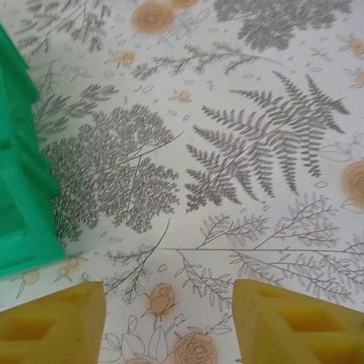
Would the green bin at (19, 189) remain out ahead of the end effector after it moves 20 centimetres forward?
No
What left-right and up-down translation of the end effector aligns it with the green bin at (19, 189), leaving depth alone?
Shift 7.7 centimetres left and 0.3 centimetres up.
